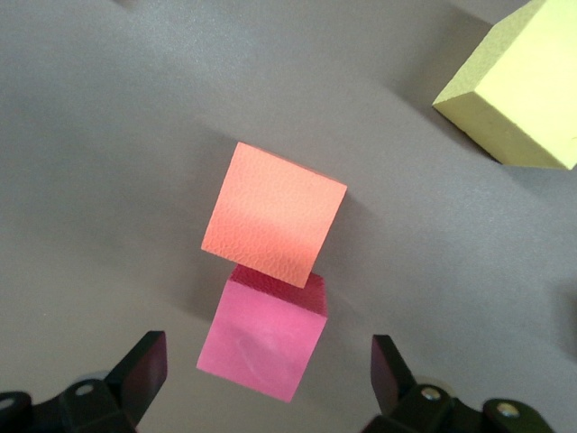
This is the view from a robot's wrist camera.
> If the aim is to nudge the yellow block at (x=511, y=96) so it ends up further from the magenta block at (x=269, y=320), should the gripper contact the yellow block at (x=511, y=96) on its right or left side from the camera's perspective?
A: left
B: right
A
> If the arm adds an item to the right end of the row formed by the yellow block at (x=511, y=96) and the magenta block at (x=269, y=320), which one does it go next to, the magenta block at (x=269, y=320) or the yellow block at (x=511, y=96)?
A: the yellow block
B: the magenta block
A
